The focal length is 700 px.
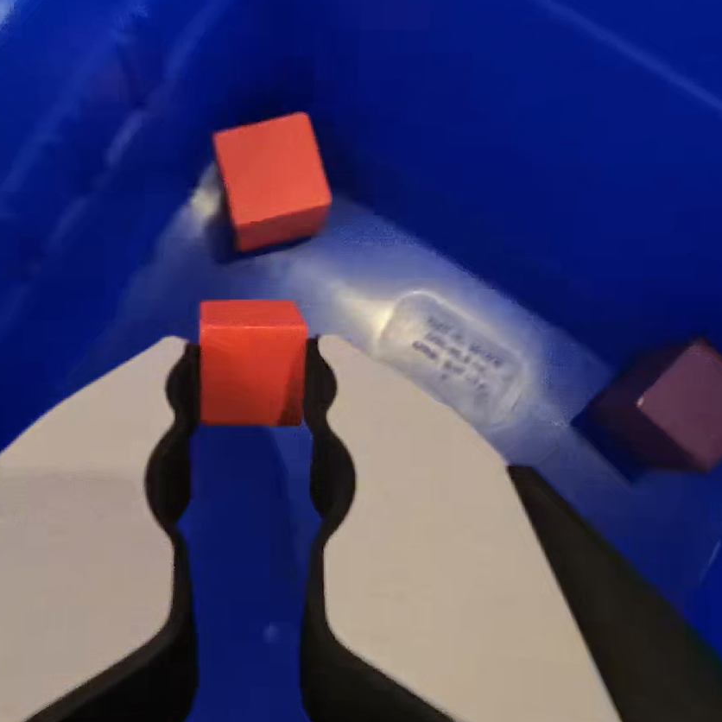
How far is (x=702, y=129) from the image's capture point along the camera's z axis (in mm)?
153

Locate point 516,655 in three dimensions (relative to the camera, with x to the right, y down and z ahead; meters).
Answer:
(0.015, 0.030, 0.071)

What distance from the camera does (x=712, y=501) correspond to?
21.6cm

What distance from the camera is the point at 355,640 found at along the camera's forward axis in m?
0.07

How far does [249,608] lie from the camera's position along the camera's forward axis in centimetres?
19.1

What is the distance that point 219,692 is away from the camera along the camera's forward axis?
0.19 meters

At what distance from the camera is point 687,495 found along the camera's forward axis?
21.5cm

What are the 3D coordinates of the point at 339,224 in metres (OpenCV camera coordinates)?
(-0.008, -0.039, 0.210)

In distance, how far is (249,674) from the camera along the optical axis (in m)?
0.19

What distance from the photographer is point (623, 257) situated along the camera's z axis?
7.72 inches

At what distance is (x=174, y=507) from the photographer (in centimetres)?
9.9
